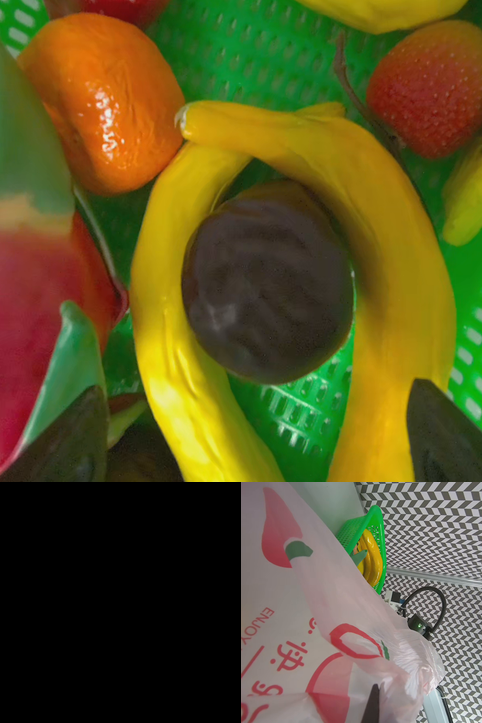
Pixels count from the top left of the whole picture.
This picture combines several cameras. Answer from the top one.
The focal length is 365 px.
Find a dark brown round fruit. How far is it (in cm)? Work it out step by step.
Pixel: (268, 283)
Endpoints: (189, 324), (346, 249)
Span in pixels = sqrt((346 - 189)^2 + (324 - 249)^2) = 174 px
Physical span ≈ 5.2 cm
Distance from the camera = focal length * physical span / span in pixels = 365 * 5.2 / 174 = 10.9 cm
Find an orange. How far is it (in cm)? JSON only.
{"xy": [102, 101], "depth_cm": 12.1}
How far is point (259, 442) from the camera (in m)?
0.151
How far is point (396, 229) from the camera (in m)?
0.113
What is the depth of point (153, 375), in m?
0.131
